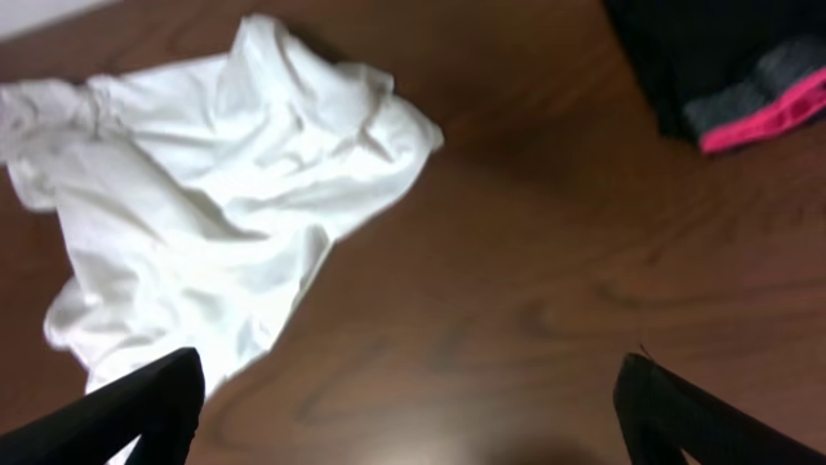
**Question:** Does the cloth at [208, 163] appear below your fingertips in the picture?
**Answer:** No.

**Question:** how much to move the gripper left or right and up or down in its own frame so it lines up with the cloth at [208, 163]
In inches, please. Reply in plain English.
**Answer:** The alignment correction needed for the cloth at [208, 163] in the gripper's own frame is 9 inches left and 2 inches down.

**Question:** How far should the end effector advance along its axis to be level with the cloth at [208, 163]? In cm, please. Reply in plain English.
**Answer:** The approach depth from the fingertips to the cloth at [208, 163] is about 38 centimeters.

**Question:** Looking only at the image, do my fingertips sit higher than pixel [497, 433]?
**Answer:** Yes.

